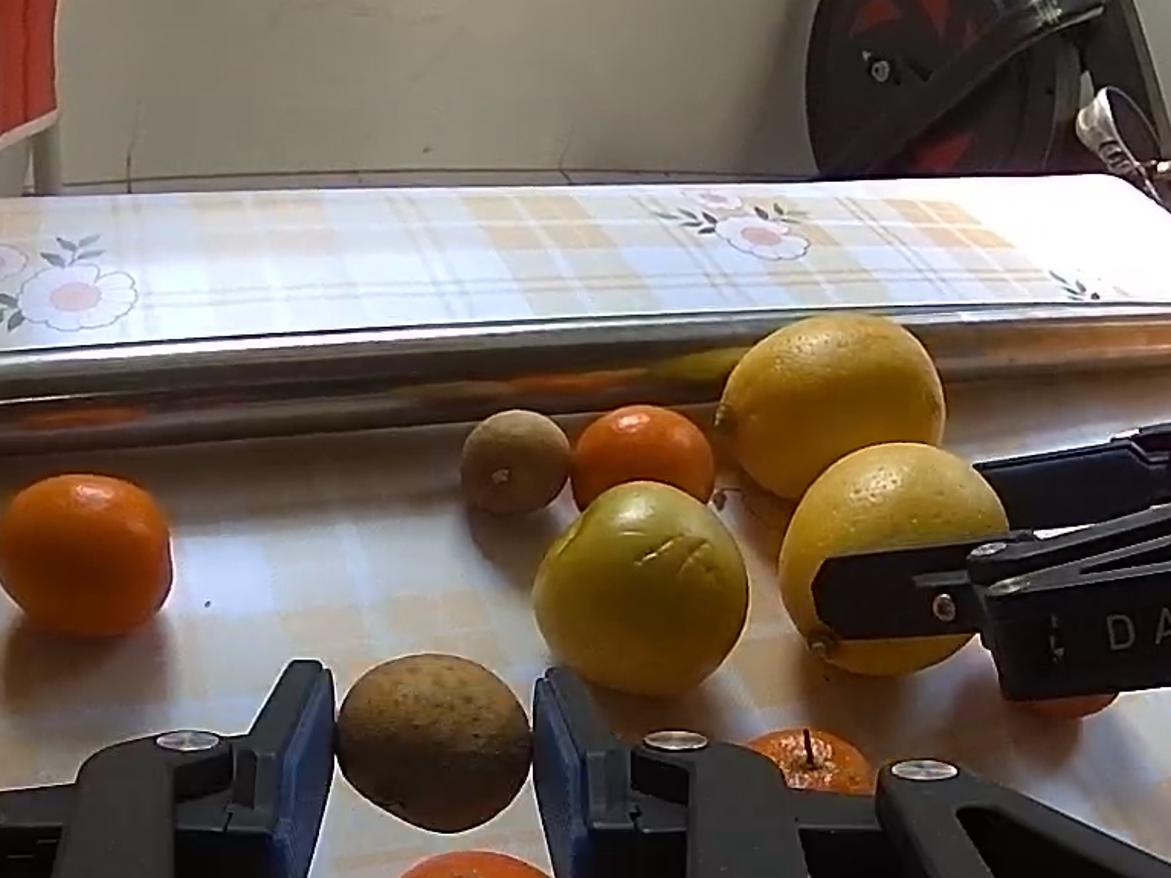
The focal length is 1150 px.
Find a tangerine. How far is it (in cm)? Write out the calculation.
Position in the image: (78, 548)
Edges: (83, 475), (83, 635)
Size in the image = 635 - 475 = 160 px
Real size ≈ 3.5 cm
Distance from the camera = focal length × real size / size in the image = 1150 × 3.5 / 160 = 25.2 cm
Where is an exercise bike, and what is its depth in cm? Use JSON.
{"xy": [977, 32], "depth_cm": 112.8}
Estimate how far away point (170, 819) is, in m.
0.09
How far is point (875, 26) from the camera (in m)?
1.29
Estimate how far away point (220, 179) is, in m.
1.46
